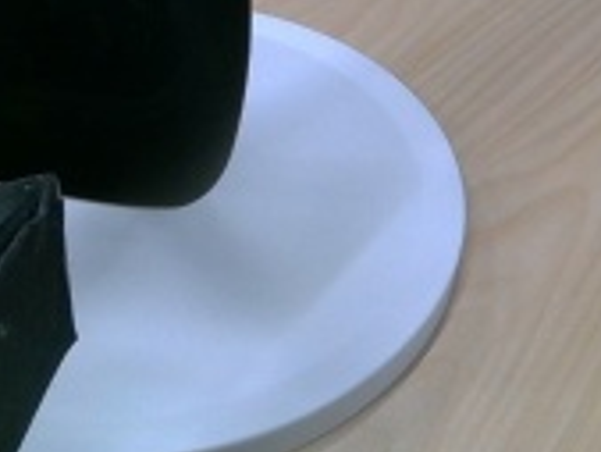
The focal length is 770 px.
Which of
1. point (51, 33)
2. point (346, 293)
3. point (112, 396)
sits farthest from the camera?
point (346, 293)

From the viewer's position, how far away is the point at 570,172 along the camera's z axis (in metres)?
0.28

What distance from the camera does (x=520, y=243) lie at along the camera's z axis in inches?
9.83

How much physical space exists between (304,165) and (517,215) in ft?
0.24

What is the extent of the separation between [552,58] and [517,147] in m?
0.07

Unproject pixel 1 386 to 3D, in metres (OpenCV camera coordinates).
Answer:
(-0.030, 0.016, 0.080)

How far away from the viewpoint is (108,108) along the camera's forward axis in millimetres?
158

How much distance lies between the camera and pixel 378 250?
0.23 m

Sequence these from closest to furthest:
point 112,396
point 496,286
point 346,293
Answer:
point 112,396
point 346,293
point 496,286

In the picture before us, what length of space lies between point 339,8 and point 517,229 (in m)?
0.15

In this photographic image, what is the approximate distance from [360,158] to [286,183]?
2.8 centimetres

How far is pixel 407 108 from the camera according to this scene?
277 millimetres

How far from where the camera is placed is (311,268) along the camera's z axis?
0.22 m

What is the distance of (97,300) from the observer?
0.683 feet

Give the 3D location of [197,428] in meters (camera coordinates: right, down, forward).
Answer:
(-0.024, 0.047, 0.183)

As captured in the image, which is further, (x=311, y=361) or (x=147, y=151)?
(x=311, y=361)

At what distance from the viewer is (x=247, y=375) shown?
195 millimetres

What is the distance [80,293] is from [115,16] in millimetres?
88

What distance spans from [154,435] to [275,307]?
4.8 cm

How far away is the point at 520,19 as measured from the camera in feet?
1.16

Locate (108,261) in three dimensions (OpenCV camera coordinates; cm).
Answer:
(-5.4, 1.0, 21.8)

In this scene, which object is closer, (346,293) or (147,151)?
(147,151)

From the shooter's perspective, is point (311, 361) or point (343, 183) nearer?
point (311, 361)
